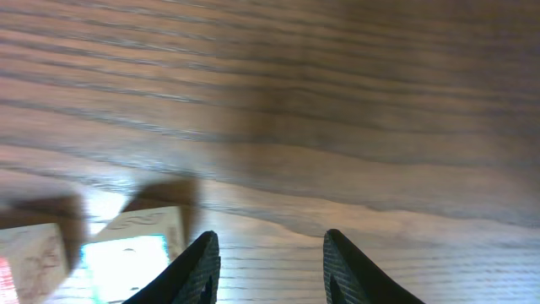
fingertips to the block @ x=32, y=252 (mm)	97
